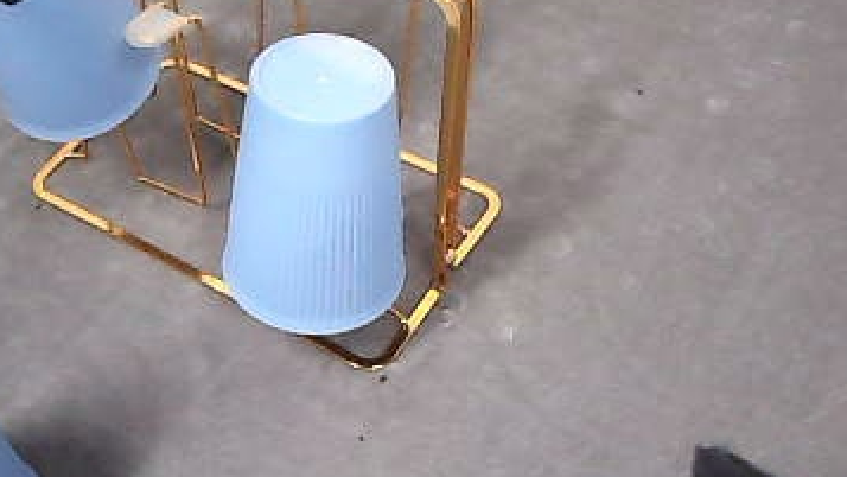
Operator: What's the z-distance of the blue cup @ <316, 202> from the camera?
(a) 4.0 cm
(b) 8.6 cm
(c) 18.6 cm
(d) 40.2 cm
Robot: (d)
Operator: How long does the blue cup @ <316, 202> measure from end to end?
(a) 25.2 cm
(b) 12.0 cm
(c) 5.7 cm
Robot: (b)
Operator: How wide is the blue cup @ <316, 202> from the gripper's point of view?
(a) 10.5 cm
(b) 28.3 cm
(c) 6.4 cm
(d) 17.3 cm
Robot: (c)
